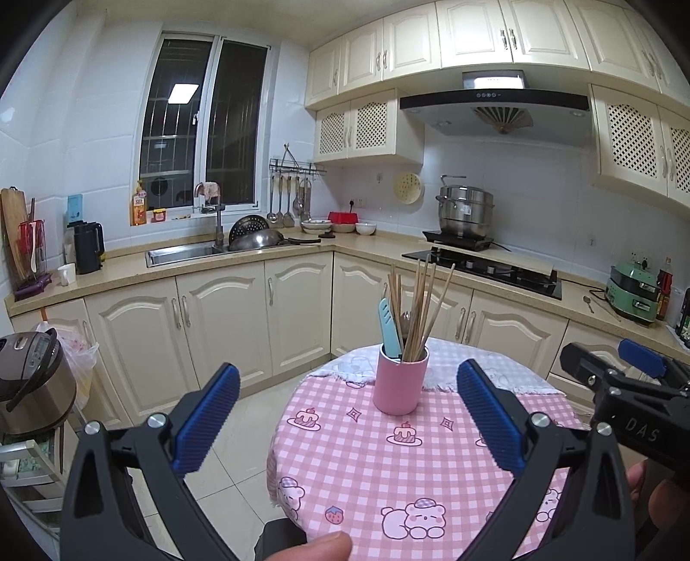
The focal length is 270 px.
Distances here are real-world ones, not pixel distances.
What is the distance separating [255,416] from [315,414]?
0.998 meters

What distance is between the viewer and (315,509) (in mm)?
233

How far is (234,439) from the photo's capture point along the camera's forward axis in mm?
1030

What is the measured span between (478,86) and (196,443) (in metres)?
1.421

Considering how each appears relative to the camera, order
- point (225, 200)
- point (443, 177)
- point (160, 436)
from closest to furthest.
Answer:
point (160, 436) < point (443, 177) < point (225, 200)

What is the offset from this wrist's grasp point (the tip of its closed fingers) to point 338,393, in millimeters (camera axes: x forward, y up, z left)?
(326, -154, 16)

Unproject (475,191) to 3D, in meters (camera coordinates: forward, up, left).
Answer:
(1.076, 0.451, -0.596)

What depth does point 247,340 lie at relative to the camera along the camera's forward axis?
1232mm

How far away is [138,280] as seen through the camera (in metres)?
0.791

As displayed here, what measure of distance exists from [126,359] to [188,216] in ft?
3.093

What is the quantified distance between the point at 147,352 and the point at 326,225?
54.87 inches

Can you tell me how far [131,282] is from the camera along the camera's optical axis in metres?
0.772

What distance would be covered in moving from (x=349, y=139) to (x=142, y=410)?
6.437 feet

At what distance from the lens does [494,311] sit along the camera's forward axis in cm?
89.6

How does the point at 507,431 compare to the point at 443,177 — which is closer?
the point at 507,431

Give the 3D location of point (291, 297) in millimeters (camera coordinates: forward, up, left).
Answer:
(1361, -42, 293)

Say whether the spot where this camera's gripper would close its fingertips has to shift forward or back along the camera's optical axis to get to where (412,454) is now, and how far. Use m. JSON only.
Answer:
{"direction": "forward", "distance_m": 0.194}

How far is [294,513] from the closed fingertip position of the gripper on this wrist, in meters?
0.260

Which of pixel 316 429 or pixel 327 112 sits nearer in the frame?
pixel 316 429

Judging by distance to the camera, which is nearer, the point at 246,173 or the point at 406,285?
the point at 406,285

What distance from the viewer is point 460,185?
1.114m

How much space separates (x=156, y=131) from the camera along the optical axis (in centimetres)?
108.4

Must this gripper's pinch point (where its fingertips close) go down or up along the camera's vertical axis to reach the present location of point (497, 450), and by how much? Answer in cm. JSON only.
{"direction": "down", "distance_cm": 2.2}

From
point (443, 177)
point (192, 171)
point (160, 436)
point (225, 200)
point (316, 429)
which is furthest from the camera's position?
point (225, 200)

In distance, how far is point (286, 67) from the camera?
1411 millimetres

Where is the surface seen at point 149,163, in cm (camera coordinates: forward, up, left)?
(113.0, 75.5, 119.2)

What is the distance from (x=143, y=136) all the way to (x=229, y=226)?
0.872 m
